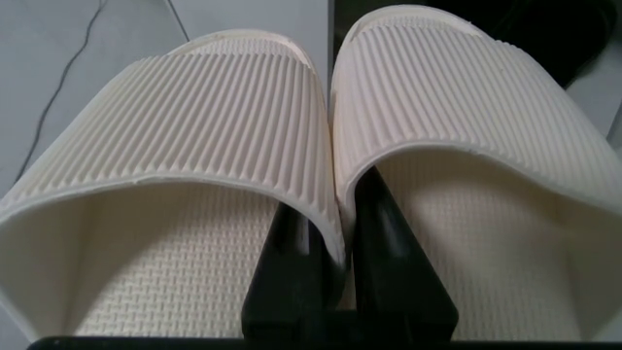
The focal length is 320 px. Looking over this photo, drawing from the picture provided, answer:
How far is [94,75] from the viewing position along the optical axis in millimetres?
978

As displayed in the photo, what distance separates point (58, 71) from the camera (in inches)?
39.37

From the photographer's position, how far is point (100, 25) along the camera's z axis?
1.084 m

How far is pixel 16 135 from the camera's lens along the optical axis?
2.918ft

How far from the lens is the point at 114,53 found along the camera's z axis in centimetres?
101.4

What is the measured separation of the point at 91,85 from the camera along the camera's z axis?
37.72 inches
